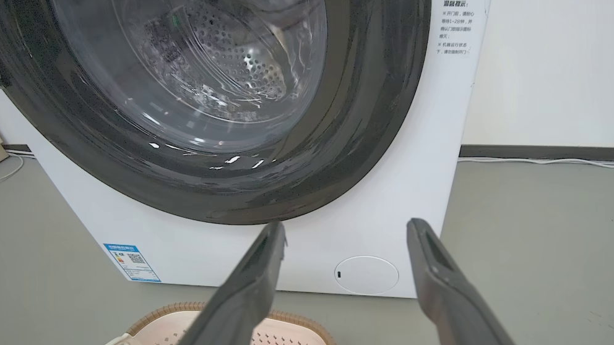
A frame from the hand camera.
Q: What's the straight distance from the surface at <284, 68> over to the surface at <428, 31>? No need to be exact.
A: about 173 millimeters
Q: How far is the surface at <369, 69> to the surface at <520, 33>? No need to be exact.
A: about 717 millimeters
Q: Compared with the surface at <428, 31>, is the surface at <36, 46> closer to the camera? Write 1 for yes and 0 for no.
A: 0
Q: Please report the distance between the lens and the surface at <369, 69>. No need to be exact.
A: about 325 millimeters
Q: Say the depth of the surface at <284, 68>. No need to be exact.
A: about 391 millimeters
